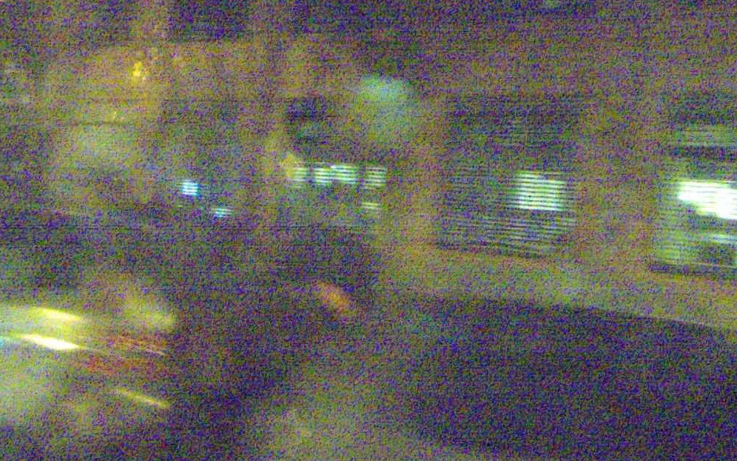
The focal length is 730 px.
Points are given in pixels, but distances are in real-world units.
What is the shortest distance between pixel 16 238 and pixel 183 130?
13.2 m

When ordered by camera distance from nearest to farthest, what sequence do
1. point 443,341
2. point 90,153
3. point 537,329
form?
point 443,341 < point 537,329 < point 90,153

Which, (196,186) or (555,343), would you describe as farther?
(196,186)

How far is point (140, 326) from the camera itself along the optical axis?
335 cm

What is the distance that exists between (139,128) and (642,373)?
16.6 metres

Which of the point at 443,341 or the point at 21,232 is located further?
the point at 21,232

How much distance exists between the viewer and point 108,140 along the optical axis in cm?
1797

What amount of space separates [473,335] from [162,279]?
1963mm

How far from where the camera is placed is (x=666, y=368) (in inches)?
76.2

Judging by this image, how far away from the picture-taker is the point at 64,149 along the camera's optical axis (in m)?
18.9

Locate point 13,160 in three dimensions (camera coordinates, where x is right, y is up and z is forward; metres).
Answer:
(-10.54, 1.97, 22.05)

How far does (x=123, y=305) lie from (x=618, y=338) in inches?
87.9

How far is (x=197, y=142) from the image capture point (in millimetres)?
16081

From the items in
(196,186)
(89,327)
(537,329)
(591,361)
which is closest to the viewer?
(591,361)

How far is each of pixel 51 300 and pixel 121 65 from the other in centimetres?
1542

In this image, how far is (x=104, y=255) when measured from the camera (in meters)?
3.51

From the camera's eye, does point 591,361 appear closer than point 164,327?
Yes

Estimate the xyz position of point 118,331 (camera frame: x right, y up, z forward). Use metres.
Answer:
(-1.14, -0.45, 3.34)

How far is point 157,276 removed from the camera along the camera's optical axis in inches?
140

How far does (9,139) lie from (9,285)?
17.1m

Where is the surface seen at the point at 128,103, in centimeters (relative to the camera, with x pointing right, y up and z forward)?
(-563, 284, 1743)

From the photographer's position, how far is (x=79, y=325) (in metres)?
3.34

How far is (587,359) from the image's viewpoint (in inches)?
83.2
